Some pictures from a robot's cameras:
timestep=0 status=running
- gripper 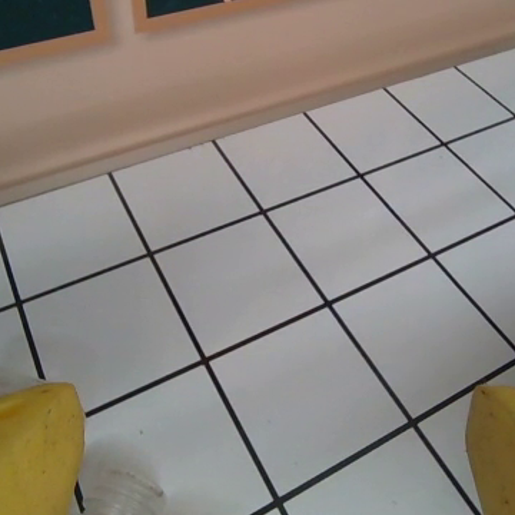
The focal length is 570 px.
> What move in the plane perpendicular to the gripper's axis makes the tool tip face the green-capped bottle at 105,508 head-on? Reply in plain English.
The lateral and vertical move bringing the gripper in line with the green-capped bottle at 105,508 is 8.2 centimetres left and 18.7 centimetres down.
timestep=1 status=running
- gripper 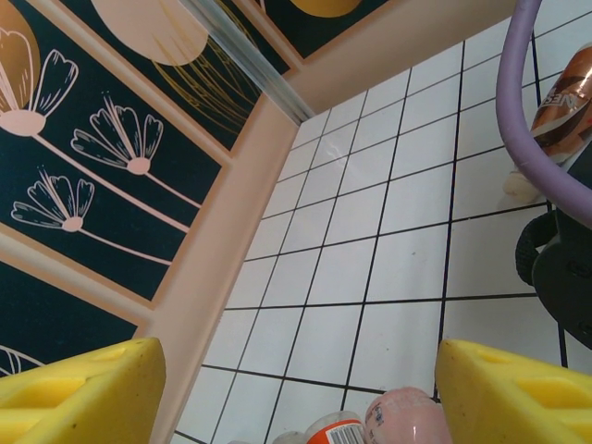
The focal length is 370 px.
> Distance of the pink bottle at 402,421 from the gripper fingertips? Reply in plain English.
The gap from the gripper tips to the pink bottle at 402,421 is around 22.7 centimetres.
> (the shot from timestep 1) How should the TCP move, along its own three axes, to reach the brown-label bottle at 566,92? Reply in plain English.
Expressed in the hand's own frame, the displacement to the brown-label bottle at 566,92 is 26.3 centimetres right, 3.0 centimetres up and 30.7 centimetres forward.
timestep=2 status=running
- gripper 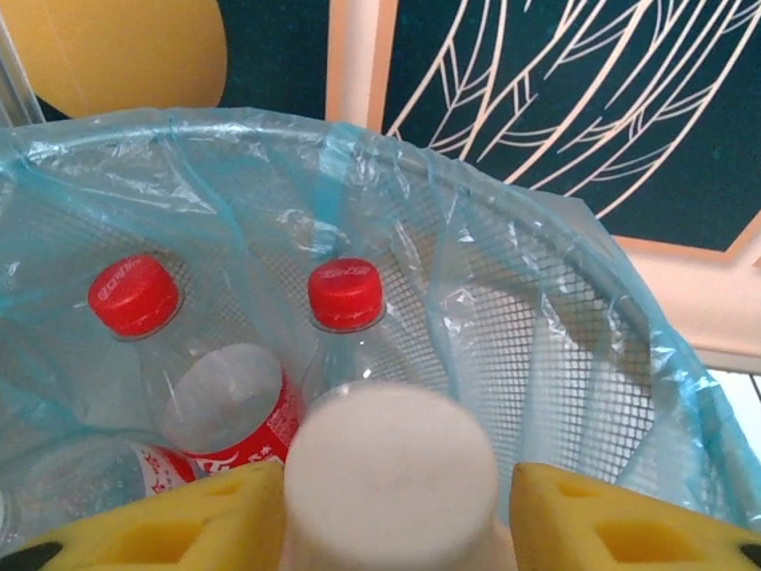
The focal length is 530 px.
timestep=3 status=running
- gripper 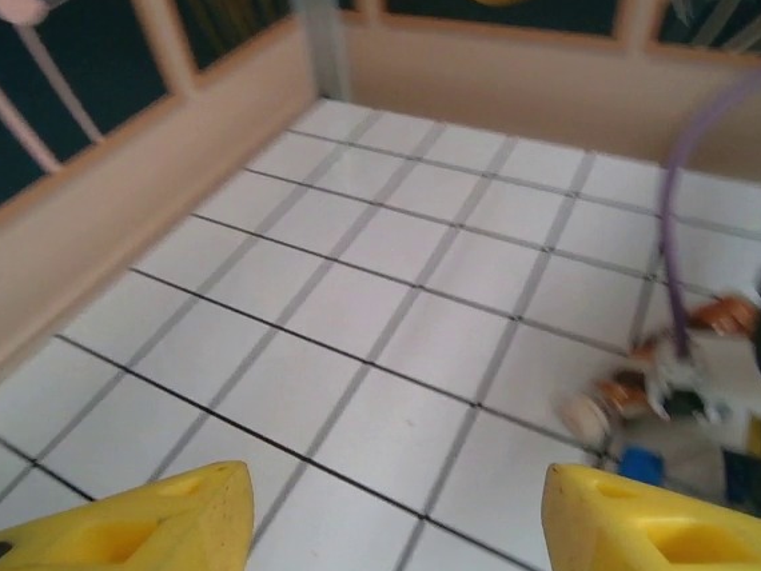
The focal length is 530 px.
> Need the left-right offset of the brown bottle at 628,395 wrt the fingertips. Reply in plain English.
Measured left/right from the fingertips, the brown bottle at 628,395 sits 17.2 centimetres right.
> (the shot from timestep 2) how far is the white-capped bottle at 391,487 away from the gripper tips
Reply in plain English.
From the end effector fingertips to the white-capped bottle at 391,487 it is 1.5 centimetres.
